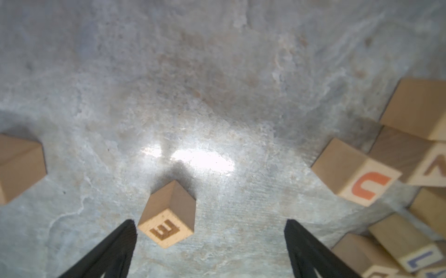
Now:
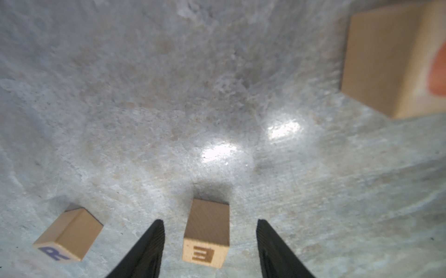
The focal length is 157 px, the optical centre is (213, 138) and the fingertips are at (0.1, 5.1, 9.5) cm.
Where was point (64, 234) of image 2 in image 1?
[7, 165]
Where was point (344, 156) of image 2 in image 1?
[290, 204]
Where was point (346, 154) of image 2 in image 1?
[292, 203]
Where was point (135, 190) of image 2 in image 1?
[130, 157]
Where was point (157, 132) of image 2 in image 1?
[198, 125]
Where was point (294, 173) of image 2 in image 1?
[261, 202]
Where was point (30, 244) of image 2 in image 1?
out of view
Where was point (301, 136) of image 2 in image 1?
[279, 180]
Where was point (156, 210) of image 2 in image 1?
[135, 185]
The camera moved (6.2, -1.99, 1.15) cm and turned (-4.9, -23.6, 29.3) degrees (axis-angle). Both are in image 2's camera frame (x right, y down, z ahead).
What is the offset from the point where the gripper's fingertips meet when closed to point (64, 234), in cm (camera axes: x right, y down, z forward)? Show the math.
Same point in image 1: (7, 165)
Lens distortion: small
With the camera's turn undone = (7, 165) rotated by (4.9, 23.6, -29.3) degrees = (148, 200)
Shift in x = 148 - 64 = 84 px
Pixels from centre = 148 - 213 = -65 px
Depth = (focal length · move right - pixels from centre · move ahead) / shift = (157 · 6.2 - (-65) · 1.15) / 84 = (973.4 - (-74.75)) / 84 = 1048.15 / 84 = 12.5 cm
Right of the camera ≈ -11.9 cm
Down from the camera ≈ 7.2 cm
Offset = (right, down, depth) - fingertips = (-11.9, 7.2, 12.5) - (0.1, 5.1, 9.5) = (-12.0, 2.1, 3.0) cm
If I closed now, would that point be between the fingertips? no
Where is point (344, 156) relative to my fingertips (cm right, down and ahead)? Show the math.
Same point in image 1: (290, 204)
Lens distortion: small
With the camera's turn undone = (290, 204) rotated by (4.9, 23.6, -29.3) degrees = (425, 129)
Shift in x = 425 - 344 = 81 px
Pixels from centre = 425 - 213 = 212 px
Depth = (focal length · move right - pixels from centre · move ahead) / shift = (157 · 6.2 - 212 · 1.15) / 81 = (973.4 - 243.8) / 81 = 729.6 / 81 = 9.0 cm
Right of the camera ≈ 7.6 cm
Down from the camera ≈ 0.9 cm
Offset = (right, down, depth) - fingertips = (7.6, 0.9, 9.0) - (0.1, 5.1, 9.5) = (7.5, -4.2, -0.5) cm
If I closed now, would that point be between the fingertips? no
